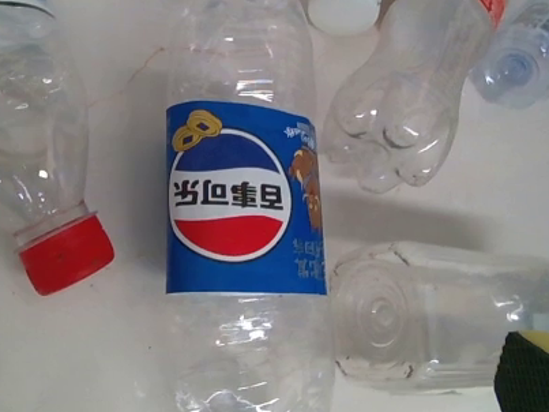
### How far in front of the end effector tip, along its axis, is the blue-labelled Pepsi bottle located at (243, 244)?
About 0.100 m.

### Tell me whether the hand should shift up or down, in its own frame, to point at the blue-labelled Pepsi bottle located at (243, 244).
Down.

